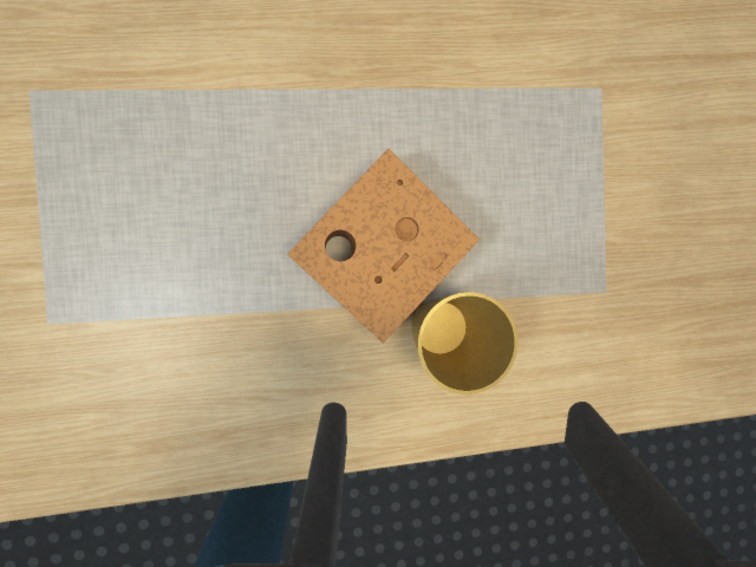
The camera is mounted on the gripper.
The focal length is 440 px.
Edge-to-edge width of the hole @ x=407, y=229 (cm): 2 centimetres
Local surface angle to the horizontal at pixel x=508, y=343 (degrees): 81 deg
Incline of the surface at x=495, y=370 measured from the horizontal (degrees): 82 deg
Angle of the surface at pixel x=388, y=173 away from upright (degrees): 90 deg
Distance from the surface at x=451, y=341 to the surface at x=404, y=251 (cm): 13 centimetres
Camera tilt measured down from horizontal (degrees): 83 deg
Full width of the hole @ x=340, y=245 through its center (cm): 3 centimetres
